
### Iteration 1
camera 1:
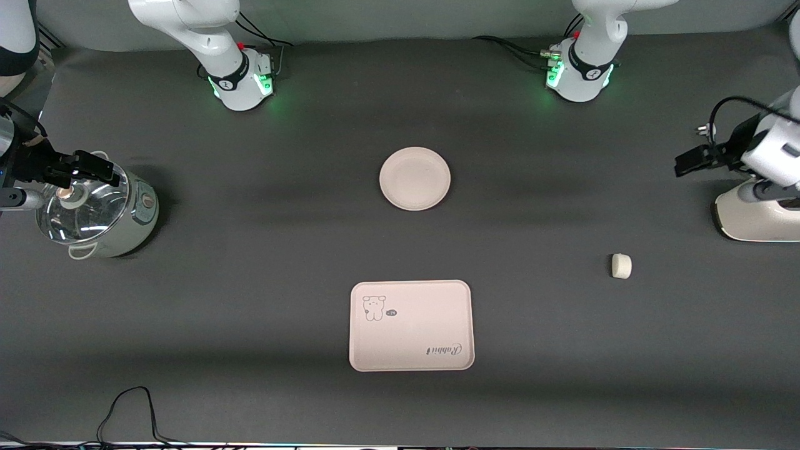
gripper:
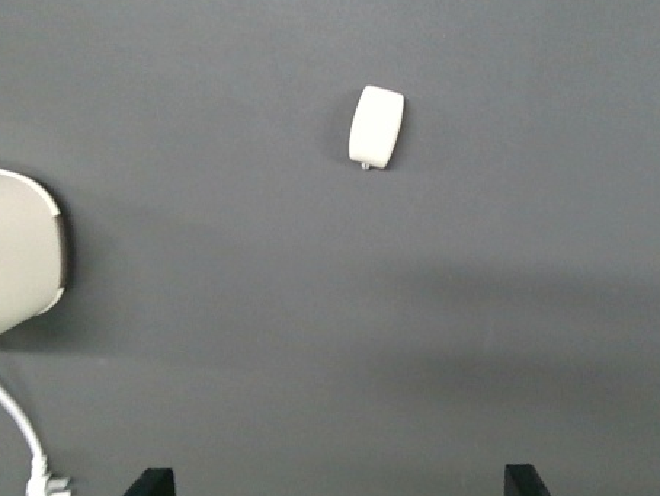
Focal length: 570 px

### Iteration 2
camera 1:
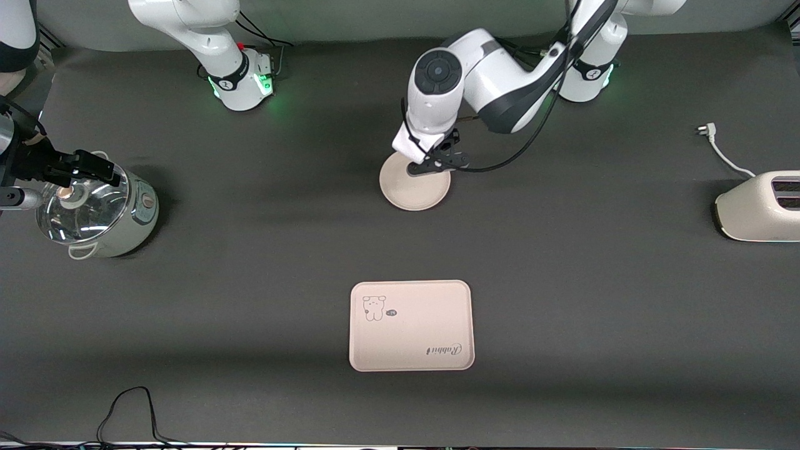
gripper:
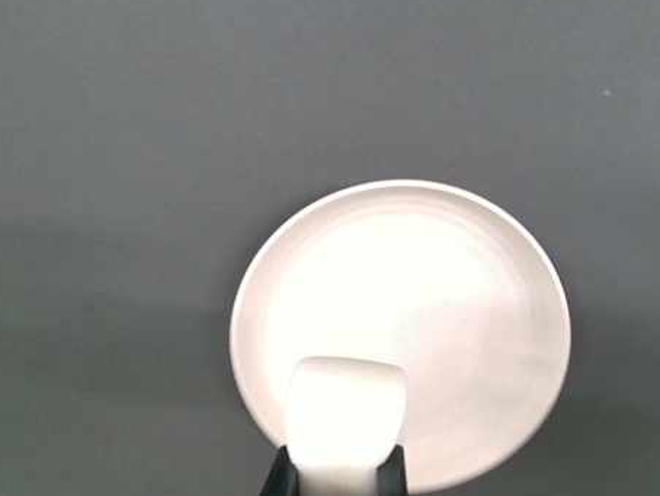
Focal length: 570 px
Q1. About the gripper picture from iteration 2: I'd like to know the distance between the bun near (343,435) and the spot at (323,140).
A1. That's roughly 21.5 centimeters.

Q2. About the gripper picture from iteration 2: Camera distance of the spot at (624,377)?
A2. It's about 34.0 centimeters away.

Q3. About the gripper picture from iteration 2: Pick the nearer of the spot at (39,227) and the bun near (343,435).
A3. I'd say the bun near (343,435).

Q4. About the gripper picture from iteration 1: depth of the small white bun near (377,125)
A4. Approximately 45.5 centimeters.

